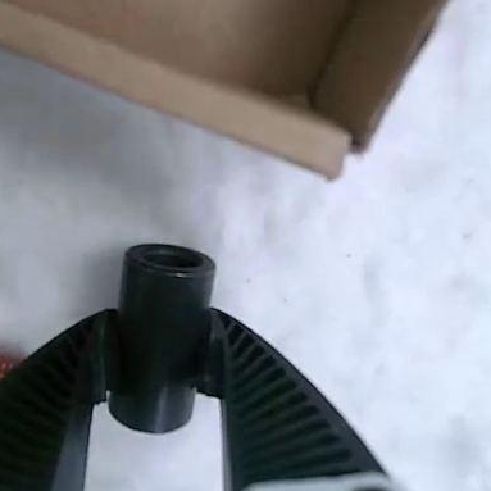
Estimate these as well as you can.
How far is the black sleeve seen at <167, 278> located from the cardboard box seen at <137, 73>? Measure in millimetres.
47
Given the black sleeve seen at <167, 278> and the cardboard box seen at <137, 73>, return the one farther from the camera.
black sleeve
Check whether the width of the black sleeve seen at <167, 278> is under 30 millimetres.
yes
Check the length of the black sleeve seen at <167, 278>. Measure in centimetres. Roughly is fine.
4
